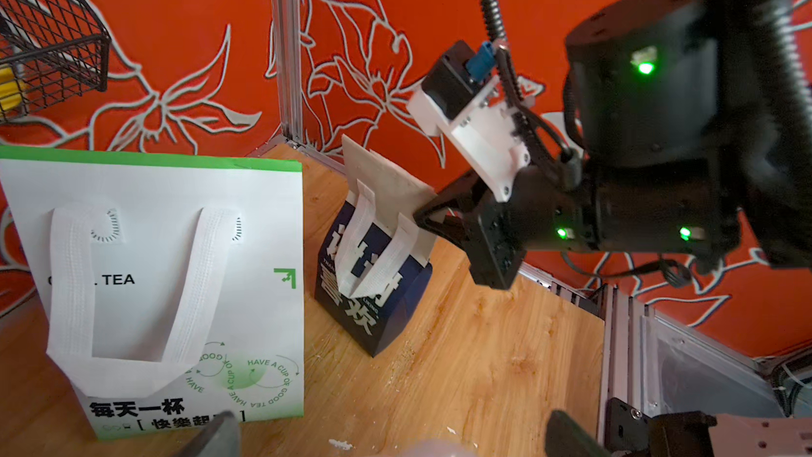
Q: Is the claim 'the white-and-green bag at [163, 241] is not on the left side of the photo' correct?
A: no
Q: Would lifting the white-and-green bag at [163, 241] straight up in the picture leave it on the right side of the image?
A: no
